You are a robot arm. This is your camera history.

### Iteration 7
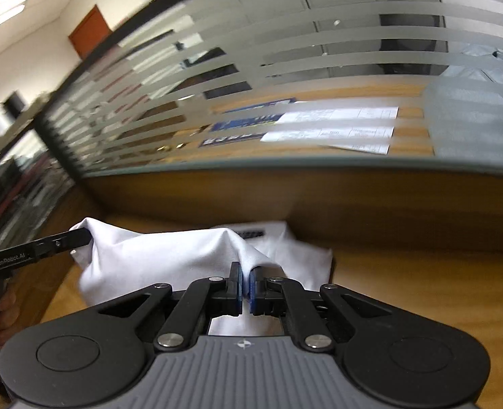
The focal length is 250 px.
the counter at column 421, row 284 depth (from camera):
25.3 cm

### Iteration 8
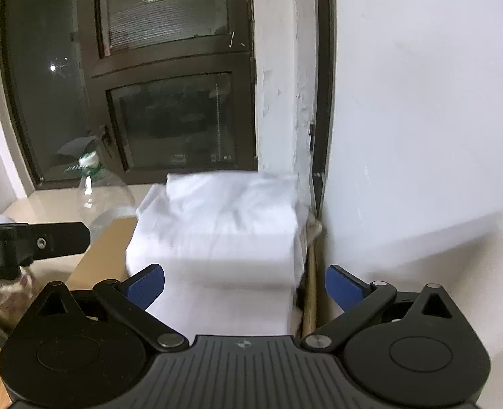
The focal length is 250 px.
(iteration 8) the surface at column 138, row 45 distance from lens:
71.8 cm
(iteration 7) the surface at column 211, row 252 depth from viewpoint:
15.0 cm
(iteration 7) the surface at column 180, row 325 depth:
6.4 cm
